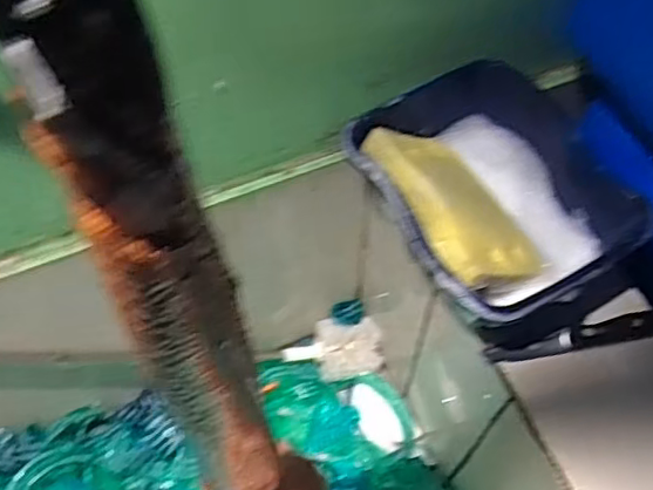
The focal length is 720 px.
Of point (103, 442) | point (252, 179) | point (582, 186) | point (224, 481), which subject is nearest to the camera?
point (224, 481)

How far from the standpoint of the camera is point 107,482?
2.675 feet

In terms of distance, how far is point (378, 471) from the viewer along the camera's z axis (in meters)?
0.823

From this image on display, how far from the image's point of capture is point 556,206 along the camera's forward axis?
57.5 centimetres

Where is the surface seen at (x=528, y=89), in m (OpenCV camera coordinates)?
(0.163, -0.126, 0.574)

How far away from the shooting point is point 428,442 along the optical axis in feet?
2.781

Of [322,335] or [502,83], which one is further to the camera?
[322,335]

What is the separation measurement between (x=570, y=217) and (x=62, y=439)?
1.934 ft

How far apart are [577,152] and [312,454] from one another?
0.496 metres

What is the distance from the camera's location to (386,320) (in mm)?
891

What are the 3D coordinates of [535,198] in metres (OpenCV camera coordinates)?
(0.172, -0.038, 0.583)

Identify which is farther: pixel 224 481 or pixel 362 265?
pixel 362 265

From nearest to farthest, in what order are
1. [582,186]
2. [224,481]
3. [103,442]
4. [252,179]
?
1. [224,481]
2. [582,186]
3. [252,179]
4. [103,442]

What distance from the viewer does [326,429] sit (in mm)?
863

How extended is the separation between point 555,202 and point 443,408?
1.169 ft

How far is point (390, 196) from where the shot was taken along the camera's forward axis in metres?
0.527

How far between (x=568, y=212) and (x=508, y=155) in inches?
2.79

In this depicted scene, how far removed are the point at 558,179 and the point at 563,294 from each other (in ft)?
0.427

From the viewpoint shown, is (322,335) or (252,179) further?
(322,335)

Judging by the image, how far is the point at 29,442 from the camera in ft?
2.583

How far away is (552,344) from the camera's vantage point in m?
0.552

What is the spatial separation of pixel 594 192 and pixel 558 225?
0.126 ft

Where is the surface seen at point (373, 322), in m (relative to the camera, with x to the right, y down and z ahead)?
(0.058, 0.096, 0.880)
